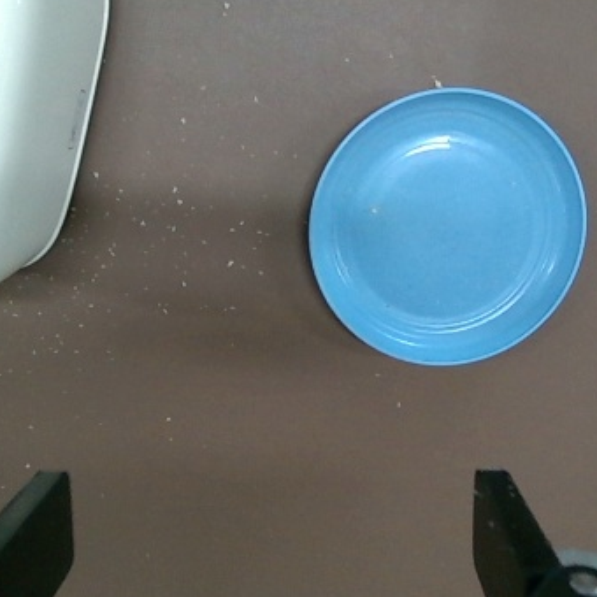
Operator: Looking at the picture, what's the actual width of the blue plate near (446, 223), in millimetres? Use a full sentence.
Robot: The blue plate near (446, 223) is approximately 198 mm in width.
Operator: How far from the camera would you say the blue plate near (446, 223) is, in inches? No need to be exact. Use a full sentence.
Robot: The blue plate near (446, 223) has a depth from the camera of 19 in.
